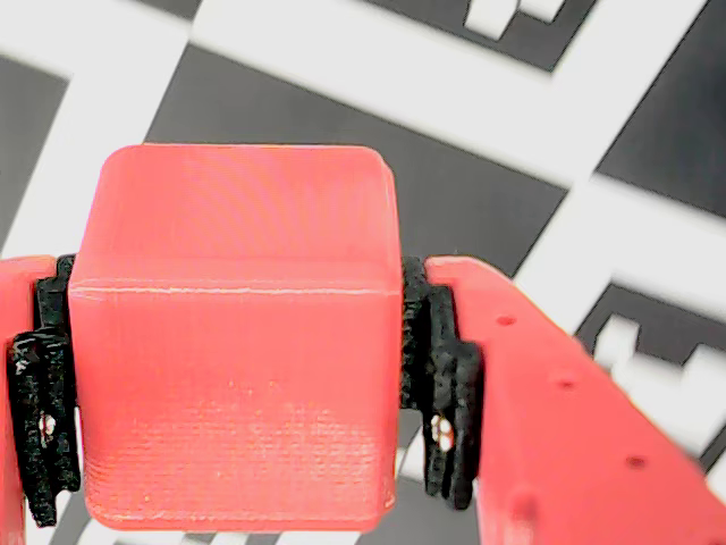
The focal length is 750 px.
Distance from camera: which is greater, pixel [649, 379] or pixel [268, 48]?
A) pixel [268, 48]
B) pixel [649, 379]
B)
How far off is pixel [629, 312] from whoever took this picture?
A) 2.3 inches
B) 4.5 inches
B)
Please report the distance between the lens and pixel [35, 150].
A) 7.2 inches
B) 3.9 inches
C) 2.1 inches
B)
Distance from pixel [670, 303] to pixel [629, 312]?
0.3 inches
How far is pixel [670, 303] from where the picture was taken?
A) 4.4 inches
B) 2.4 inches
A)
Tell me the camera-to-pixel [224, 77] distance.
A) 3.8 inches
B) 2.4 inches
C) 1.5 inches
A)
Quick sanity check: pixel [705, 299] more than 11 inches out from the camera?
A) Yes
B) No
B)
